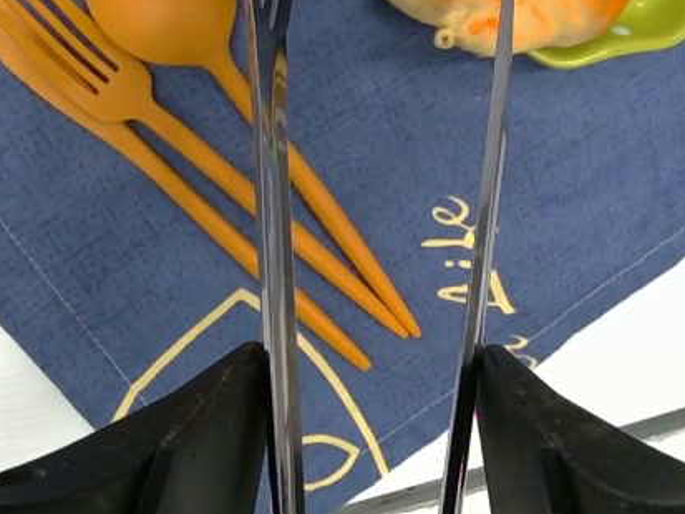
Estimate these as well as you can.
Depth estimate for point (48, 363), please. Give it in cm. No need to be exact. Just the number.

23

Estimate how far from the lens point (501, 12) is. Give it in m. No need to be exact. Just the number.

0.19

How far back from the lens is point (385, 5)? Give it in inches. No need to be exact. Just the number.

9

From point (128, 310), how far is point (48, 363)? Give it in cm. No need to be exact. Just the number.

3

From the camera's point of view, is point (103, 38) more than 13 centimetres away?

Yes.

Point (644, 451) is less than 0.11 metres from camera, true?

Yes.

